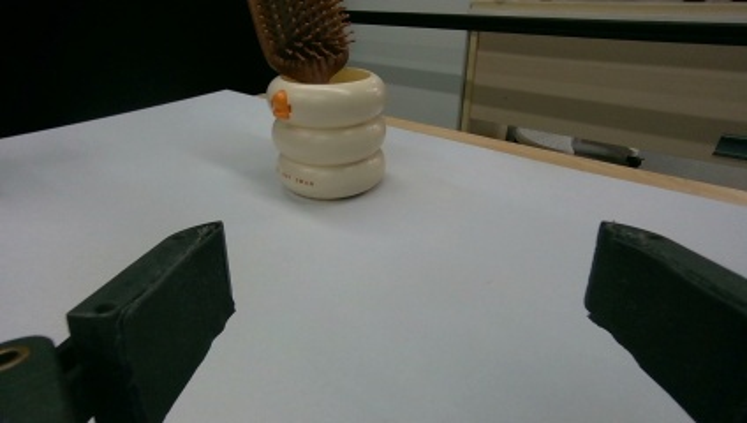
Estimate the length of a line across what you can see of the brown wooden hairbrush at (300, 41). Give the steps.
Physical size ≈ 7.7 cm
Endpoints: (259, 41), (349, 41)
Size in pixels = 349 − 259 = 90 px
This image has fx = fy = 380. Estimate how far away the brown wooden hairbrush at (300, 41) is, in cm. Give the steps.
Depth = focal length × physical size ÷ size in pixels = 380 × 7.7 ÷ 90 = 32.5 cm
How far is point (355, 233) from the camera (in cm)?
29.8
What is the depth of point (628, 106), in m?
1.215
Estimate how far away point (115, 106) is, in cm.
100.3
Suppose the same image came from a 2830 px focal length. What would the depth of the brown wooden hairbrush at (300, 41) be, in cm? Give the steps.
Depth = focal length × physical size ÷ size in pixels = 2830 × 7.7 ÷ 90 = 242.1 cm
